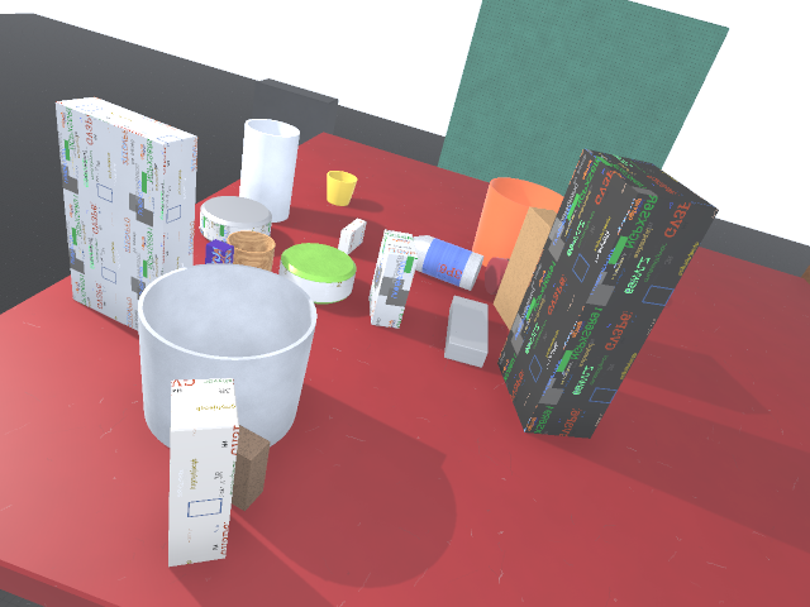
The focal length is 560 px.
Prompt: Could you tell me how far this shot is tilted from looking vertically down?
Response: 59 deg

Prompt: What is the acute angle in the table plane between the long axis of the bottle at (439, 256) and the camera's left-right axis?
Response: 20 deg

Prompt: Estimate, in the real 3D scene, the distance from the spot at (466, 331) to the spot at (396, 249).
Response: 117mm

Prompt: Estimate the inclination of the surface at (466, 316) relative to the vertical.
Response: 90 deg

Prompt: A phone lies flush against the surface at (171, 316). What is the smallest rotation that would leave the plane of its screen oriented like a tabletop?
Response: 88 deg

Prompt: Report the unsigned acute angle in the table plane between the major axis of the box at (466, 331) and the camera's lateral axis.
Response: 82 deg

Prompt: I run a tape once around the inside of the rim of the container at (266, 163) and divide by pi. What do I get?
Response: 63mm

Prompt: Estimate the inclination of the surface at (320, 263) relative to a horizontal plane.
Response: 0 deg

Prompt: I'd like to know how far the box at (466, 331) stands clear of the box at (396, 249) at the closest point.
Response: 53mm

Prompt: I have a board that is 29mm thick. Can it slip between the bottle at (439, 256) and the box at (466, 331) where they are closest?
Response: Yes

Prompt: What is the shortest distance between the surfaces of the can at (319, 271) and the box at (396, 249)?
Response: 21mm

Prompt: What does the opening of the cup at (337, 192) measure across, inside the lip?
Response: 42mm

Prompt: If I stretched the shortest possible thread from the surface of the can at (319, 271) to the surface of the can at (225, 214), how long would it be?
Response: 58mm

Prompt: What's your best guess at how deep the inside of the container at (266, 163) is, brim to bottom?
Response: 116mm

